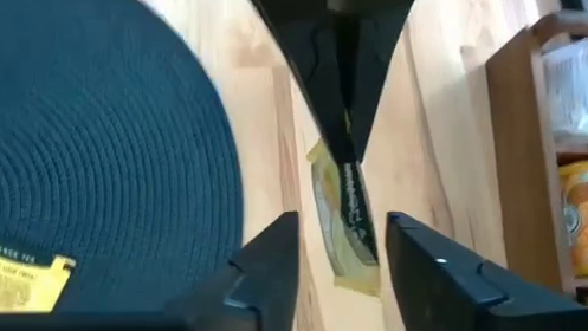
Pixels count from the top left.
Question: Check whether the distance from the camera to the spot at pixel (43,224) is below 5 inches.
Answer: No

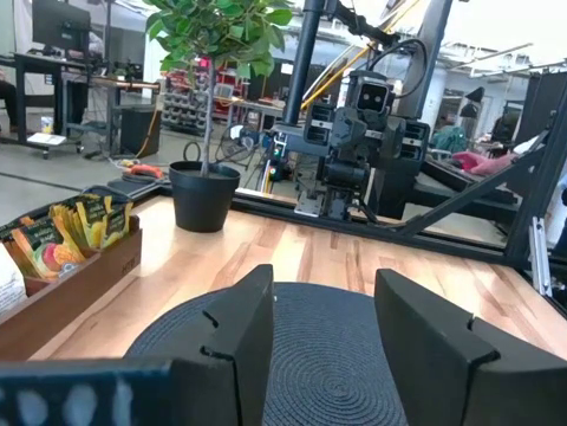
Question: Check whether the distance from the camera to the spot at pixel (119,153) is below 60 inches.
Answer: No

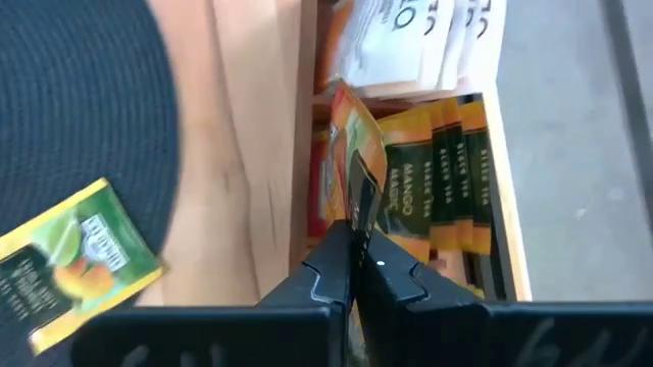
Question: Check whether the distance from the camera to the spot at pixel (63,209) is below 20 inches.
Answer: Yes

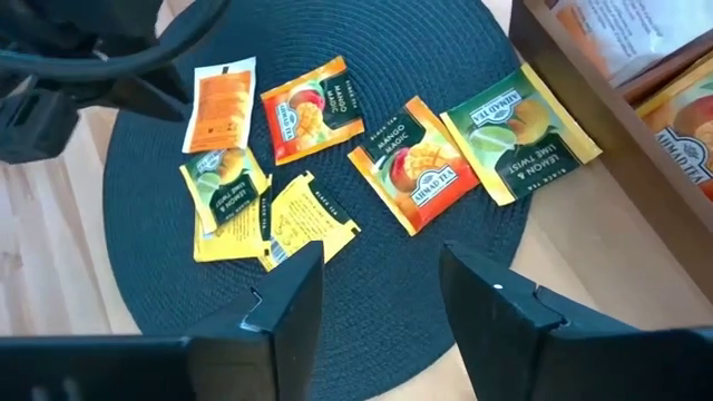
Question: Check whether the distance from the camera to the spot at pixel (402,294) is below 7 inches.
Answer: No

